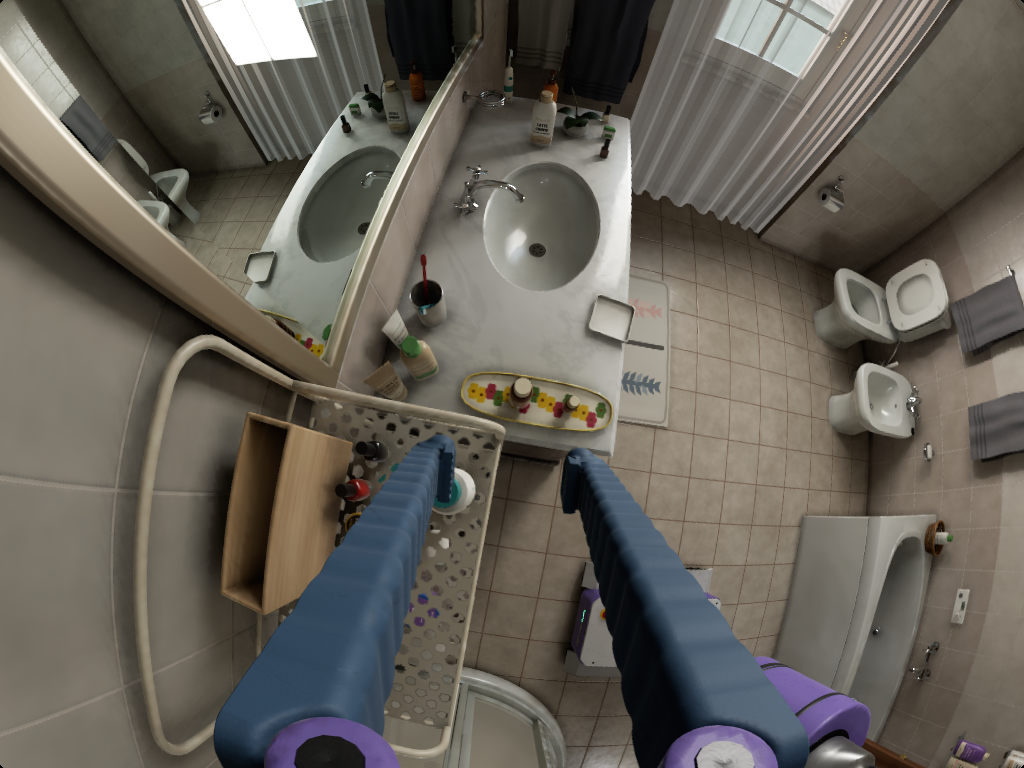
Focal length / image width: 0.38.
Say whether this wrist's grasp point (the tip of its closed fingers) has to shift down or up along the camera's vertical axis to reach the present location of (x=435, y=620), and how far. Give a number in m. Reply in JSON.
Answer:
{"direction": "down", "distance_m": 0.242}

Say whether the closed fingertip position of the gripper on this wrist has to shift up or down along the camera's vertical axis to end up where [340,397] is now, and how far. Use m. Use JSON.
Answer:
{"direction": "up", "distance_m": 0.054}

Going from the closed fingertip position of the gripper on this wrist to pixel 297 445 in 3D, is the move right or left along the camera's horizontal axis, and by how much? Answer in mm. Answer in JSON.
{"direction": "left", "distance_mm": 209}

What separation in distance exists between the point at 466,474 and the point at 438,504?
78mm

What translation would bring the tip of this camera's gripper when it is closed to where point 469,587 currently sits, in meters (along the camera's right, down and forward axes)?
(-0.053, 0.194, 0.155)

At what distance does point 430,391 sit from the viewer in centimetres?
82.7

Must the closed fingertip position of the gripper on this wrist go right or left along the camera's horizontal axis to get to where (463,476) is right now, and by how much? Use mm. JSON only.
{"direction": "left", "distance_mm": 49}

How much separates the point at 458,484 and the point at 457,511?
0.110ft

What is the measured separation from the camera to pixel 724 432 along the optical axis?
163.0 cm

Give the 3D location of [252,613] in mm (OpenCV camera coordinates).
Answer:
(-361, 320, 382)

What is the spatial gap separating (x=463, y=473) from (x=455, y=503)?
3.7 centimetres

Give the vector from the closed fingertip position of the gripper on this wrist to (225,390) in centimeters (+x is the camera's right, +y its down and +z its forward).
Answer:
(-30.2, -6.3, 3.6)

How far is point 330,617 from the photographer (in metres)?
0.067

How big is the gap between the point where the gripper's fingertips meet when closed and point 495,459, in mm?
201

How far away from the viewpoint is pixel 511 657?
1348 millimetres

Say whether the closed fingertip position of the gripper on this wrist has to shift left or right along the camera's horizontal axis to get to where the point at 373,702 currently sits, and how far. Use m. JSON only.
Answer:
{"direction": "left", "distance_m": 0.024}

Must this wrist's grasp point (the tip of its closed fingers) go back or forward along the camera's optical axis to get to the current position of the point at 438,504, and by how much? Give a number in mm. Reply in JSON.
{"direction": "forward", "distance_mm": 67}

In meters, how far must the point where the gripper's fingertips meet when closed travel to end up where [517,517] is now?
1.301

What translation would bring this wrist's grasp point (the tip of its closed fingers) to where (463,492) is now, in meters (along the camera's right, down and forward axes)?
(-0.048, 0.044, 0.097)

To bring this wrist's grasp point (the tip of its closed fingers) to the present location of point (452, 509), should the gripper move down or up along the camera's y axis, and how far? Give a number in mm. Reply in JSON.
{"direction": "down", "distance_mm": 62}
